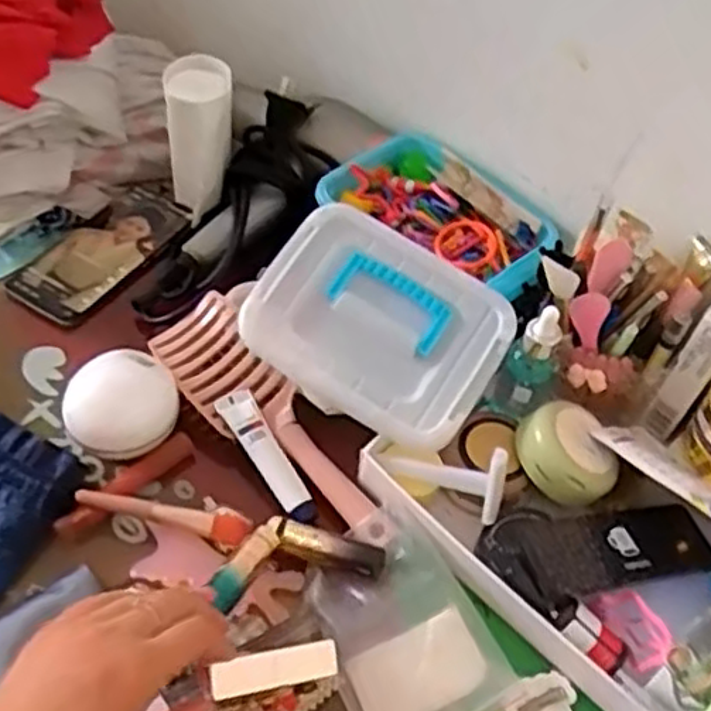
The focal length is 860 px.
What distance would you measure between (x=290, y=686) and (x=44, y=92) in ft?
1.624

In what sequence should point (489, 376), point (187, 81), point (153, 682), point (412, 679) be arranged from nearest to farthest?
point (153, 682) < point (412, 679) < point (489, 376) < point (187, 81)

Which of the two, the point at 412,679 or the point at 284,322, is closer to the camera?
the point at 412,679

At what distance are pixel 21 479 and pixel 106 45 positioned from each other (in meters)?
0.433

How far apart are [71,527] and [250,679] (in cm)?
16.4

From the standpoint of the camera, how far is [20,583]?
1.783 feet

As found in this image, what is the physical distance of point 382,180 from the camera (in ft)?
2.248

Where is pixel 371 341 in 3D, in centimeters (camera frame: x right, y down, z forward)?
(1.1, -1.0, 58.9)

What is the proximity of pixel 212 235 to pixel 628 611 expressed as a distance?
1.356ft

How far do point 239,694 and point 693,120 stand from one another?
43.7 cm

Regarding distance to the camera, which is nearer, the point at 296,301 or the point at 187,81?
the point at 296,301

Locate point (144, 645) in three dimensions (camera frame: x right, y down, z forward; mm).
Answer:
(-100, 138, 416)

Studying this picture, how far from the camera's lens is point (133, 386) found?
59.9cm

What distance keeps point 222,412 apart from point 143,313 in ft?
0.412

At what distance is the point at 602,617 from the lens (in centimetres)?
54.3

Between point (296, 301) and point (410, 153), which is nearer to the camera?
point (296, 301)

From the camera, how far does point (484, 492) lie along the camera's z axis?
551 millimetres

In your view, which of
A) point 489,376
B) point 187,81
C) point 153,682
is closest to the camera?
point 153,682

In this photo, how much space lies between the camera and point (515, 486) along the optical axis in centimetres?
57.5

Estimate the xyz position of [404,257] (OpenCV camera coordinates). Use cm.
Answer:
(3.5, -6.8, 59.7)

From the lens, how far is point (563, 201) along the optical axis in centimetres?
64.8

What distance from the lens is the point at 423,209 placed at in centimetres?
67.0

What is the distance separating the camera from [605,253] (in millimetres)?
563
